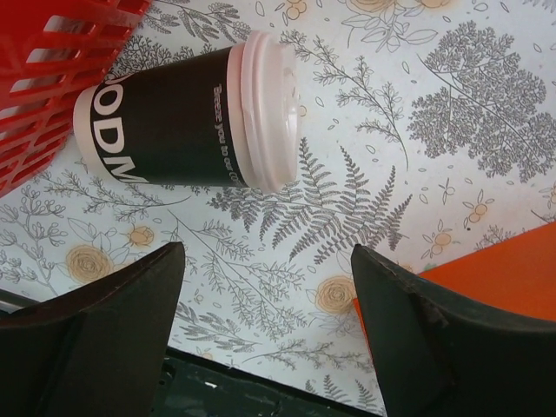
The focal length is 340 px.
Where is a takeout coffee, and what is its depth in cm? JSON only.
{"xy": [209, 119], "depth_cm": 16.6}
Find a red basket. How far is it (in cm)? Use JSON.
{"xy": [61, 45], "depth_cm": 14.2}
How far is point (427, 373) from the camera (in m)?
0.079
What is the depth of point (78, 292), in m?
0.089
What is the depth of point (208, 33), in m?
0.225
